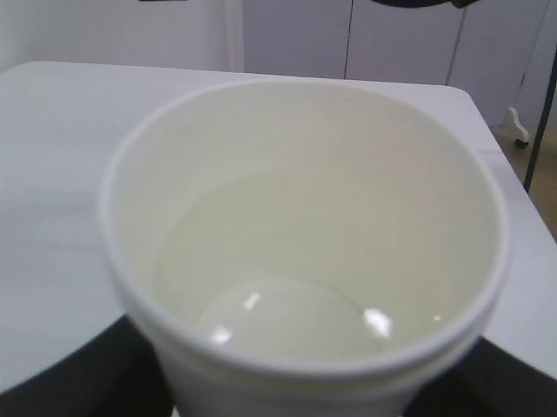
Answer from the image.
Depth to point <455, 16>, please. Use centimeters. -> Its depth is about 148.6 cm.
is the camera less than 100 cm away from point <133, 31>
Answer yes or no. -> Yes
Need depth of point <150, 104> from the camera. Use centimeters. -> About 47.3 cm.
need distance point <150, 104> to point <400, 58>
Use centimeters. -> Just about 130.6 cm.
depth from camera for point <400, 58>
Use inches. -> The camera is 61.8 in from point <400, 58>.
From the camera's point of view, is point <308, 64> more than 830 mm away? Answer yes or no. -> Yes
